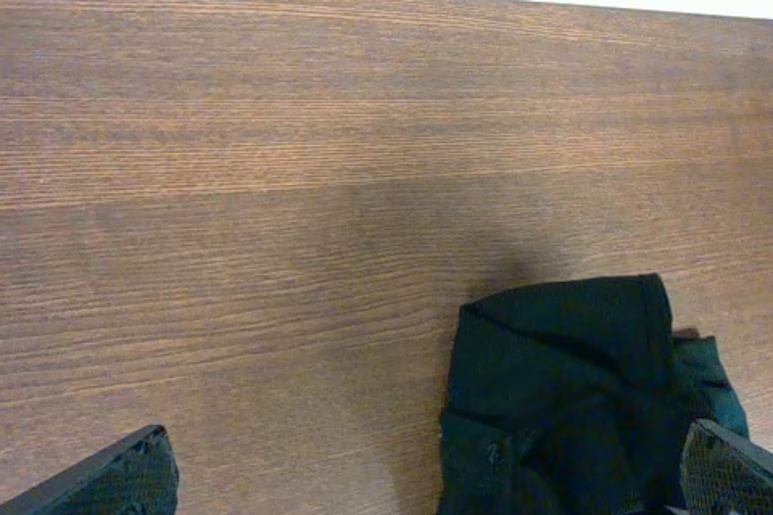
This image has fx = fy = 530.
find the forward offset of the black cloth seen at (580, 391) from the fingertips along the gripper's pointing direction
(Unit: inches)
Roughly 6.8 inches.
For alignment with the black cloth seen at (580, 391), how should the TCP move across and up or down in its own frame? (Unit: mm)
Go 87 millimetres right and 130 millimetres down.
